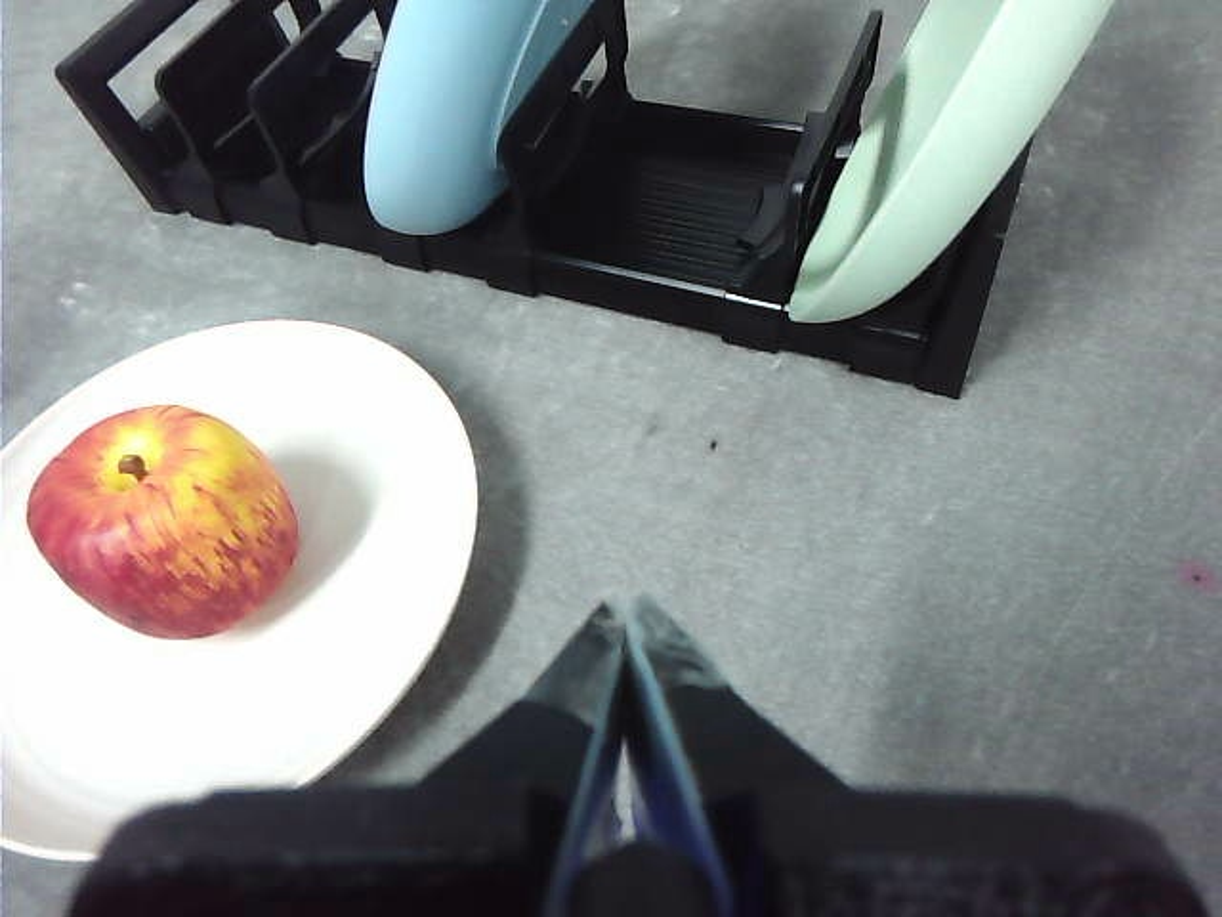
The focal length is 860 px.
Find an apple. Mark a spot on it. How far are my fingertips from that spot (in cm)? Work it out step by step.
Where the fingertips would meet: pixel (625, 622), depth ≈ 13.4 cm
Apple: pixel (163, 516), depth ≈ 25.5 cm
Forward = object depth − fingertip depth = 25.5 − 13.4 = 12.1 cm
Right of the fingertips ≈ -13.6 cm
Down from the fingertips ≈ -0.8 cm
Distance = √(forward² + right² + down²) = √(12.1² + (-13.6)² + (-0.8)²) = 18.2 cm
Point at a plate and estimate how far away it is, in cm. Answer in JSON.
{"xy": [121, 721], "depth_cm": 28.7}
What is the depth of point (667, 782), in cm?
9.0
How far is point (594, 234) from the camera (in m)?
0.383
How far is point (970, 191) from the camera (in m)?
0.214
